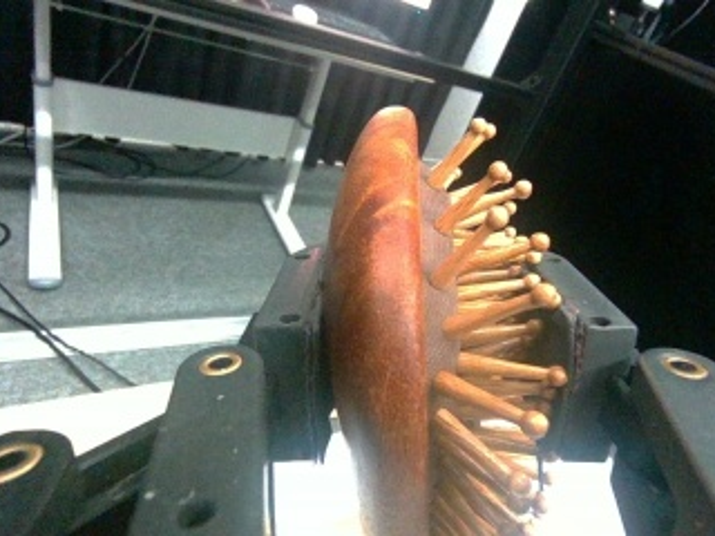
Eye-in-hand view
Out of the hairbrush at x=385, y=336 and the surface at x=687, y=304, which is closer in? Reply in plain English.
Of the surface at x=687, y=304 and the hairbrush at x=385, y=336, the one nearer the lens is the hairbrush at x=385, y=336.
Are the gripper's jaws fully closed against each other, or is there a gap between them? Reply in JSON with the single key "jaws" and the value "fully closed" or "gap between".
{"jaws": "gap between"}
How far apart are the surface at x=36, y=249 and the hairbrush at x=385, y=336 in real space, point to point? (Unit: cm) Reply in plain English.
As the crow flies, the surface at x=36, y=249 to the hairbrush at x=385, y=336 is 150.9 centimetres.
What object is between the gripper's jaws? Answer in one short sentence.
A wooden hairbrush with wooden bristles is between the jaws.
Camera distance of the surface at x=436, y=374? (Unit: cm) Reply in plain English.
The surface at x=436, y=374 is at a depth of 8.3 centimetres.
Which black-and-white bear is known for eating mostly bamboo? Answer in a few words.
The giant panda
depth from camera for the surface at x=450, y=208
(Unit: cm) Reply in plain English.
The depth of the surface at x=450, y=208 is 10.5 centimetres.
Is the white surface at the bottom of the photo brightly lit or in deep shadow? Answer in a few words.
Brightly lit, almost washed out
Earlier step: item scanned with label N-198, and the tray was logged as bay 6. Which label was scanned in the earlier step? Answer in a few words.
N-198
